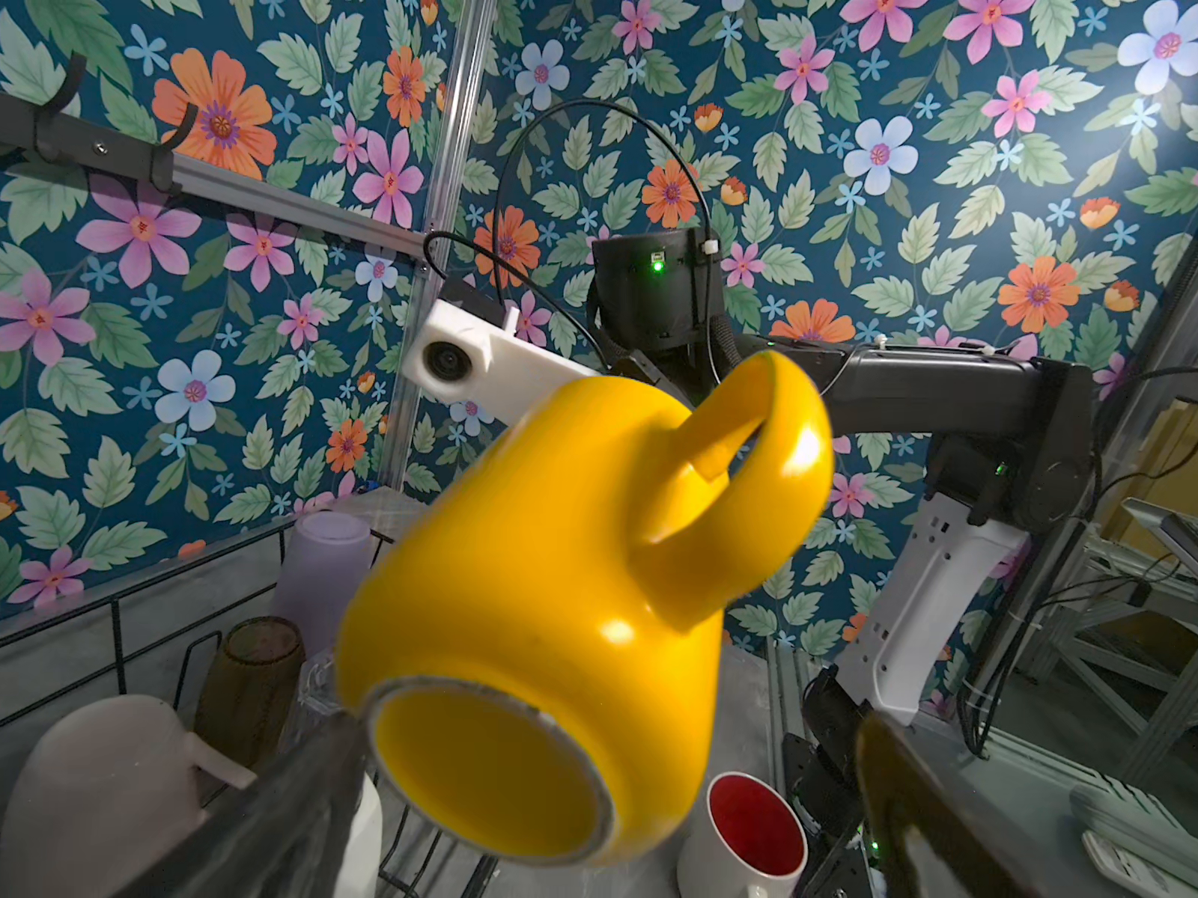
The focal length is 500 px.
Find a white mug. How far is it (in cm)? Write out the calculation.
Location: (764, 834)
Opposite edges: (688, 835), (805, 835)
Size in the image = 805 − 688 = 117 px
Real size ≈ 9.6 cm
Distance from the camera = focal length × real size ÷ size in the image = 500 × 9.6 ÷ 117 = 41.0 cm
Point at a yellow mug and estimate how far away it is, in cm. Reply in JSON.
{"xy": [529, 643], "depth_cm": 8.3}
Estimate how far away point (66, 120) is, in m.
0.374
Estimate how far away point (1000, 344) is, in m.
0.672
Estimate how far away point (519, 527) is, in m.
0.096
